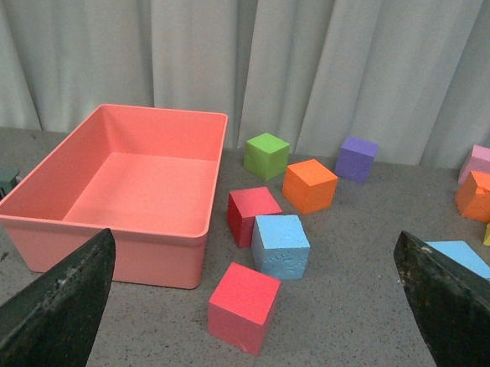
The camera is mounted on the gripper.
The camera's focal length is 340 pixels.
### What's the approach-axis offset to the red foam cube at (241, 307) from the fingertips? Answer in a sentence.
The red foam cube at (241, 307) lies ahead of the gripper tips, along the gripper axis, by 145 millimetres.

### Which way, up or down in its own camera frame, should the end effector shift to point directly at the red foam cube at (241, 307)? Answer in a sentence.
To aim directly at the red foam cube at (241, 307), the end effector must shift, in its own camera frame, down.

